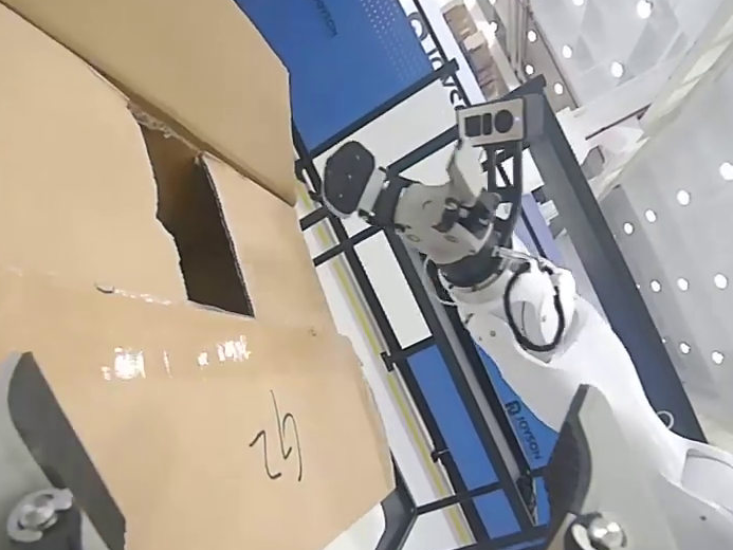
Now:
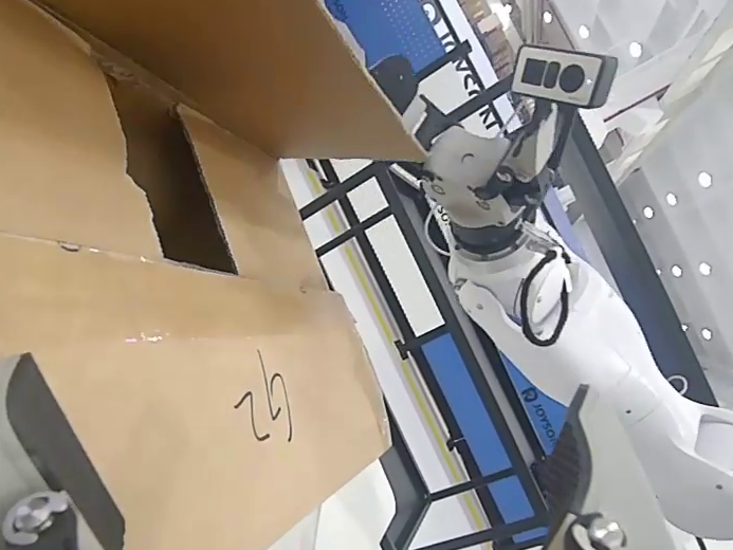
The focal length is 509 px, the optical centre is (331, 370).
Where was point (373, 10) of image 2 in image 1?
[363, 25]
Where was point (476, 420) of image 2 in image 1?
[461, 433]
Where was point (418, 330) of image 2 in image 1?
[404, 342]
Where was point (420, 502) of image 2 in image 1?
[407, 516]
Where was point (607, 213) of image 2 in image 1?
[589, 227]
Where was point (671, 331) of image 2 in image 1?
[651, 345]
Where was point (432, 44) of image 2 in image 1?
[419, 61]
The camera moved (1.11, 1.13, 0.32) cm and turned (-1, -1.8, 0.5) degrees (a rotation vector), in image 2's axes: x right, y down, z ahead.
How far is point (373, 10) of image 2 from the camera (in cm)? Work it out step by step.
In image 1: (363, 25)
Lens distortion: too large to triangulate
Depth by eye ≈ 281.7 cm
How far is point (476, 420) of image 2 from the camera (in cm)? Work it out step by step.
In image 1: (461, 433)
Lens distortion: small
Without the rotation = (461, 433) rotated by (1, 1.8, -0.5) degrees = (478, 423)
Disparity in y = 423 − 420 = 3 px, too small to triangulate
Depth by eye ≈ 308.2 cm
